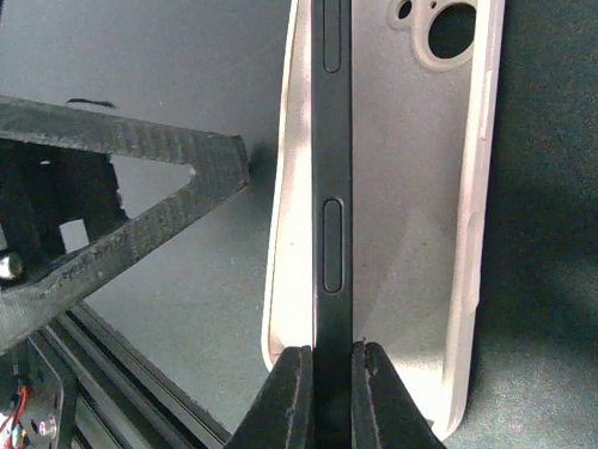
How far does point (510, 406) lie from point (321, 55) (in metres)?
0.099

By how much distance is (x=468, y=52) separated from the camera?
0.127m

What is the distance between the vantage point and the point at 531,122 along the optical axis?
0.380ft

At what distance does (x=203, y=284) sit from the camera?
8.68 inches

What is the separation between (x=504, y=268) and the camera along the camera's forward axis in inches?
4.76

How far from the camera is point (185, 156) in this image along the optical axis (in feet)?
0.425

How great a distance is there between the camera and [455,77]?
5.13 inches

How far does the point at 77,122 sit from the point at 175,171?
4.85 inches

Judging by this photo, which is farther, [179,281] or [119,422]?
[119,422]

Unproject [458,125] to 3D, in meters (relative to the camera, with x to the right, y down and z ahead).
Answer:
(0.045, -0.028, 0.130)

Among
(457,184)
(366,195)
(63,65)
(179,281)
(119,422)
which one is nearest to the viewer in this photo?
(457,184)

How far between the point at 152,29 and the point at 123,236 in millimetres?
182

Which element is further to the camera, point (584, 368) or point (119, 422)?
point (119, 422)

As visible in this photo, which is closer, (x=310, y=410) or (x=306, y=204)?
(x=310, y=410)

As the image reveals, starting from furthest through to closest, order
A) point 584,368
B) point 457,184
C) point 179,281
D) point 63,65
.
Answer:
point 63,65 → point 179,281 → point 457,184 → point 584,368

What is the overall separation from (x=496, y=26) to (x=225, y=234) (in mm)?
136

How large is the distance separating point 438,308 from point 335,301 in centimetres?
5.7

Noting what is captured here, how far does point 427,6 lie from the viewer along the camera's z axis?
0.135 meters

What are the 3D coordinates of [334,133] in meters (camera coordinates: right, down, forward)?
(0.007, -0.017, 0.086)

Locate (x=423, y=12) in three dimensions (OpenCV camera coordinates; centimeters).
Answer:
(3.7, -6.3, 13.6)

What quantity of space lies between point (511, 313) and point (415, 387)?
3.5 cm

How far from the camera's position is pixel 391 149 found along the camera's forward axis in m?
0.146

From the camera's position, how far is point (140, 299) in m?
0.265
